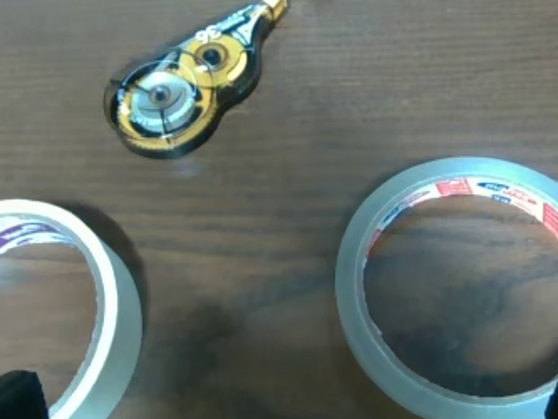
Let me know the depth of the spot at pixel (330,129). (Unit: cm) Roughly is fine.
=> 22 centimeters
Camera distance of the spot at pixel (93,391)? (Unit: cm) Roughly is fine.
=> 17 centimeters
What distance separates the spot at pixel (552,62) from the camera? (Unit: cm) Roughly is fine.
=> 23 centimeters
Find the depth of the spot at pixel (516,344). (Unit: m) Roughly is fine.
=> 0.18 meters
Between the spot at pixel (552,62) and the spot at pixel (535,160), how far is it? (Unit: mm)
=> 49 millimeters
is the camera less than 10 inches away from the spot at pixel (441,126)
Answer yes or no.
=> yes
